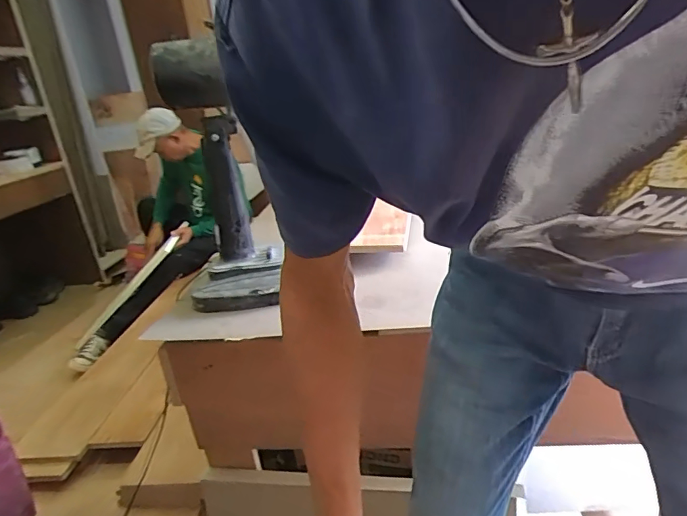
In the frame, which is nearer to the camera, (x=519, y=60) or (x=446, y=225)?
(x=519, y=60)

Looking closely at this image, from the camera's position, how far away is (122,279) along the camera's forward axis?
8.178ft

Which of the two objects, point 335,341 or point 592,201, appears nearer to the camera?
point 592,201

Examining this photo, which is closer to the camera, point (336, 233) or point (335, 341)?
point (336, 233)

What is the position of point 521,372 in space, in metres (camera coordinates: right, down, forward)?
(0.192, 0.123, 0.503)

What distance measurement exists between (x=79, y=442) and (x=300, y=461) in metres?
0.568

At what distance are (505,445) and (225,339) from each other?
18.33 inches

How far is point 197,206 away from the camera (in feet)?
7.963

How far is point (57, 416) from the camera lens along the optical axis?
1.288m

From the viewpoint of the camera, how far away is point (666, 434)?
465 millimetres

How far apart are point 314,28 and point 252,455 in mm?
901

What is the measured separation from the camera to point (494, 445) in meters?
0.500

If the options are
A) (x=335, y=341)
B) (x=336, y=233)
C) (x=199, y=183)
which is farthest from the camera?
(x=199, y=183)

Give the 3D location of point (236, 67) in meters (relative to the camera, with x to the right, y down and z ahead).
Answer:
(-0.062, -0.111, 0.273)

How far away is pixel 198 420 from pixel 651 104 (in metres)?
0.889

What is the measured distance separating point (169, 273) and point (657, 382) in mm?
1957

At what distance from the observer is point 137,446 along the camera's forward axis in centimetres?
122.9

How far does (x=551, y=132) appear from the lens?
21.3cm

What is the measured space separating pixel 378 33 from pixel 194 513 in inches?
43.76

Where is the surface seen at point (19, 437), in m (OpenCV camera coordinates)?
(-0.820, 0.453, 1.178)

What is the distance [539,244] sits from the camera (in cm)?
27.5

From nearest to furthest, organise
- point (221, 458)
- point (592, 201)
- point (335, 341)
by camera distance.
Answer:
point (592, 201) → point (335, 341) → point (221, 458)

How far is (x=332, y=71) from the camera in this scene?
9.39 inches
